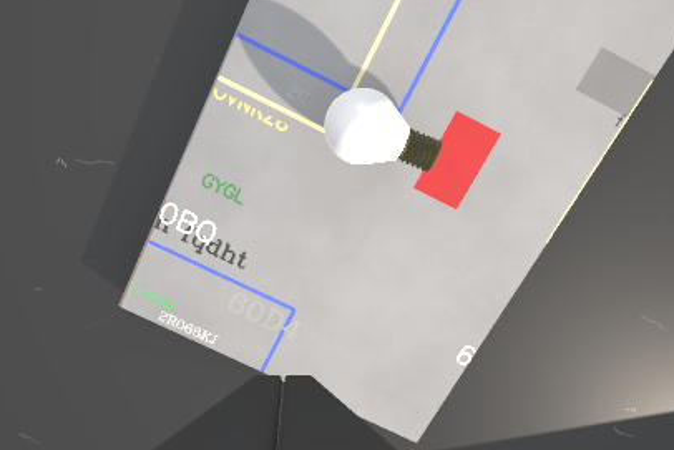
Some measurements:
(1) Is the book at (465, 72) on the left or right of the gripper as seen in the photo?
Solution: Right.
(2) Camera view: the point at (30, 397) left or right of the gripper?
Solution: Left.
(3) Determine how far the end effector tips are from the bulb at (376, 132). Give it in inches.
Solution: 4.2 inches.
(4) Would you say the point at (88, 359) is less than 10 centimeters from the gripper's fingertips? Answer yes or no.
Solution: No.
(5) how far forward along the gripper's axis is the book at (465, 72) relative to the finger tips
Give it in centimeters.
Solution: 11.8 centimeters.
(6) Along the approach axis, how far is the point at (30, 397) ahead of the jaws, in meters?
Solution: 0.134 meters.
